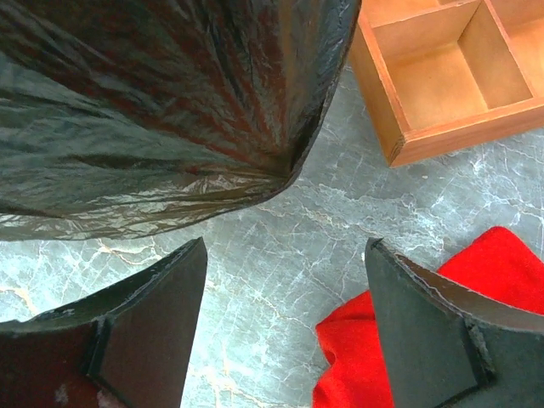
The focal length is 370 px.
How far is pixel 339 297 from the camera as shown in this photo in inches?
9.75

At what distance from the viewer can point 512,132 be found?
25.7 cm

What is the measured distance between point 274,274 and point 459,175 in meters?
0.152

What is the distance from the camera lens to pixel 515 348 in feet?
0.164

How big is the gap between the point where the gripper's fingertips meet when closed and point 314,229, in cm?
11.5

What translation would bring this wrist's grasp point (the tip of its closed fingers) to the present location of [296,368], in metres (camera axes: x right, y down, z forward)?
(0.011, 0.090, 0.089)

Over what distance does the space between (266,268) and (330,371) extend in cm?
7.9

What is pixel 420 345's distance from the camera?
8.7 centimetres

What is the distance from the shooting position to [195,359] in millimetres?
246

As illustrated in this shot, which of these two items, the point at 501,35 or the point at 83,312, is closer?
the point at 83,312

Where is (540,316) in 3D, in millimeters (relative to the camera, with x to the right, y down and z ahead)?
(53, 22, 69)

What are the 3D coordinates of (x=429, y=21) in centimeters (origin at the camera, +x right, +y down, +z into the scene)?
(11.1, -12.8, 25.2)

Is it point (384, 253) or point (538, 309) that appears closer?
point (384, 253)

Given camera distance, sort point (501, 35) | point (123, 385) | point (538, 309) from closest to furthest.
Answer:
point (123, 385) → point (538, 309) → point (501, 35)

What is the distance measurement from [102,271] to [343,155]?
19.5cm

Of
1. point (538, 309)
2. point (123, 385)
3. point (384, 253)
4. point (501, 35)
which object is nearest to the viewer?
point (123, 385)

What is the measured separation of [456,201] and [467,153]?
3.9 cm

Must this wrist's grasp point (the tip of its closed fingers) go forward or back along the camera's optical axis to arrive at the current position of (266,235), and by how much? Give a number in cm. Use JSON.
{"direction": "forward", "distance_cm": 11.4}

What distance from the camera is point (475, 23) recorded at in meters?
0.257

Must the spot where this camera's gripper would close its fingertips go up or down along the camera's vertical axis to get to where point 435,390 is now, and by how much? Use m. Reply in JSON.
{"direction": "down", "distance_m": 0.024}

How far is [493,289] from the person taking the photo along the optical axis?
0.724ft

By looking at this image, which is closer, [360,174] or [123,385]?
[123,385]

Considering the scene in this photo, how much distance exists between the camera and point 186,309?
0.399 ft

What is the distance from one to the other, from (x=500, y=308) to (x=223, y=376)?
8.08 inches

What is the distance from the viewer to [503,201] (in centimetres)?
25.3

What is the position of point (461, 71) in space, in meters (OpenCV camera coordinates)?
(0.148, -0.103, 0.278)

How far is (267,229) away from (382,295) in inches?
5.82
